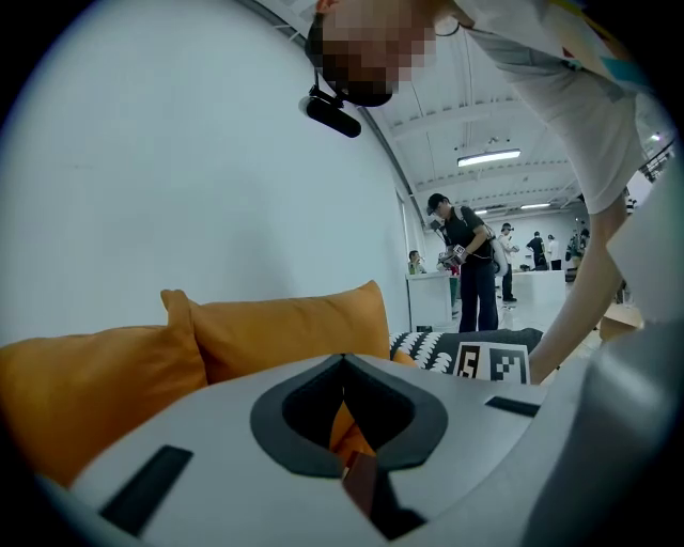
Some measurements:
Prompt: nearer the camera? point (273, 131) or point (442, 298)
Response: Point (273, 131)

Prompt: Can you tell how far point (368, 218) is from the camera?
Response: 108 cm

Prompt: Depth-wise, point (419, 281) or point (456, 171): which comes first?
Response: Point (419, 281)

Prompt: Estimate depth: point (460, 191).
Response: 331 cm

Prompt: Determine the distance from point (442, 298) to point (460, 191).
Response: 348 cm

